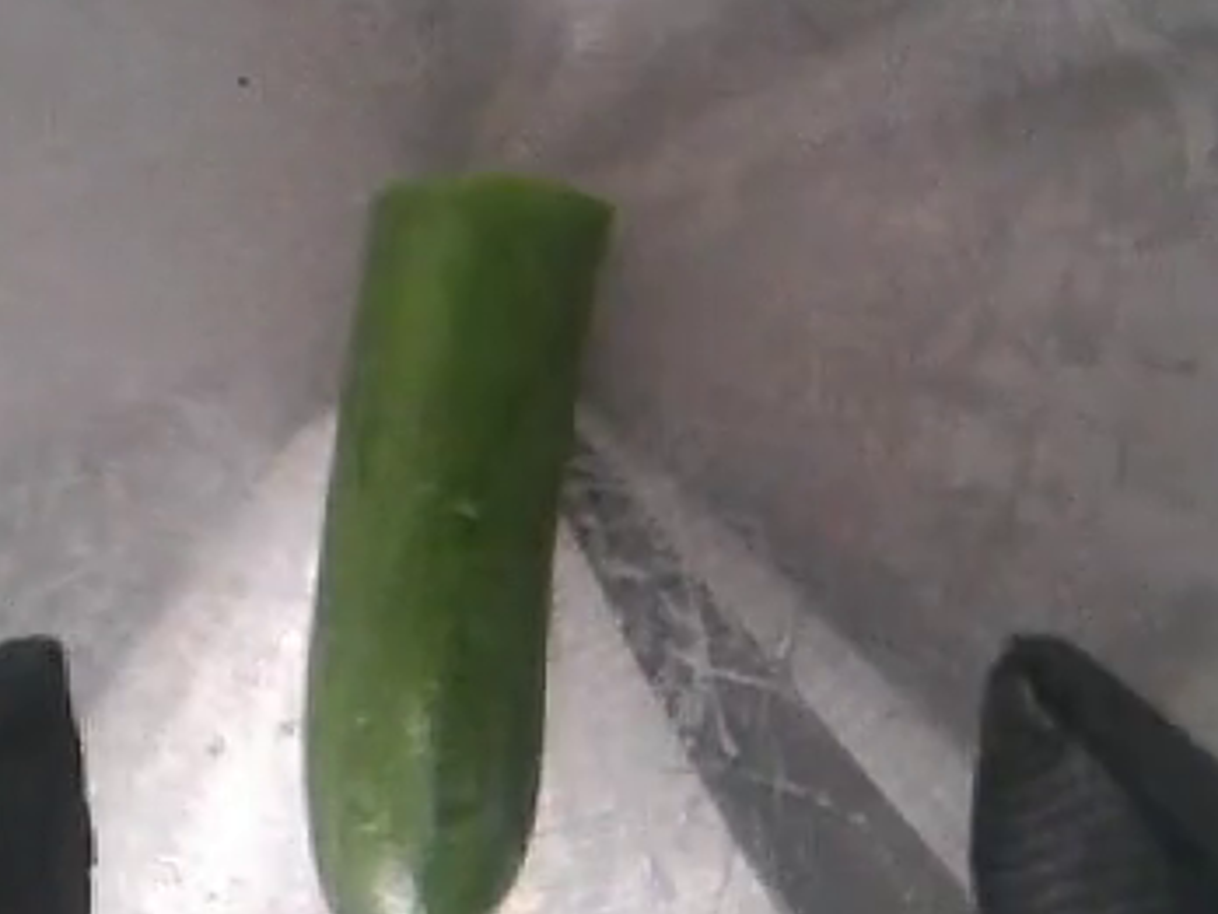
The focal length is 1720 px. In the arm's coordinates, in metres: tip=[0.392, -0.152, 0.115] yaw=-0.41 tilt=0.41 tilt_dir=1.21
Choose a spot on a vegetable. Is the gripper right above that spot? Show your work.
Vegetable: pixel (428, 660)
Going straight down, the gripper lands at: (540, 626)
Error right in the picture ≈ -0.012 m
Error up in the picture ≈ -0.003 m
Picture right, in the arm's axes = (cos(yaw), sin(yaw)) = (cos(-0.41), sin(-0.41)) = (0.917, -0.399)
Picture up, in the arm's axes = (-sin(yaw), cos(yaw)) = (0.399, 0.917)
Move = error right × picture right + error up × picture up = -0.012 × (0.917, -0.399) + (-0.003) × (0.399, 0.917) = (-0.012, 0.002) m
New position = tip + move = (0.392, -0.152) + (-0.012, 0.002) = (0.380, -0.150) m
Distance to move = √((-0.012)² + 0.002²) = 0.012 m
Lined up (within 0.02 m)? 0.012 < 0.02, so yes
